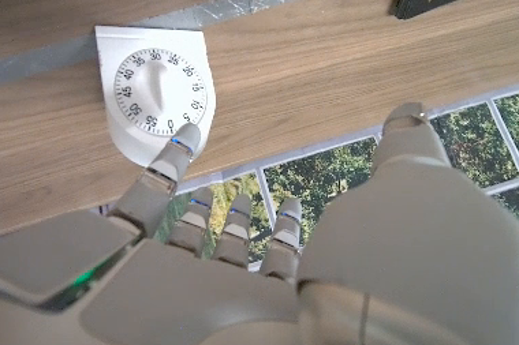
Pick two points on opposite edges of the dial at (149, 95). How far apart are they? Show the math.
Physical size: about 6.4 cm
Opposite edges: (121, 110), (199, 71)
Apparent size = sqrt((199 - 121)^2 + (110 - 71)^2) = 87 px
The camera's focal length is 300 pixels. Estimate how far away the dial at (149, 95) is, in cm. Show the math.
Depth = focal length * physical size / apparent size = 300 * 6.4 / 87 = 22.1 cm
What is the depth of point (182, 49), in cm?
23.3
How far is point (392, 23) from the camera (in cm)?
30.1
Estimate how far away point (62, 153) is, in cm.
32.9
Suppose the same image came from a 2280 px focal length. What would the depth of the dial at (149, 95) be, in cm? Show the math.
Depth = focal length * physical size / apparent size = 2280 * 6.4 / 87 = 167.7 cm
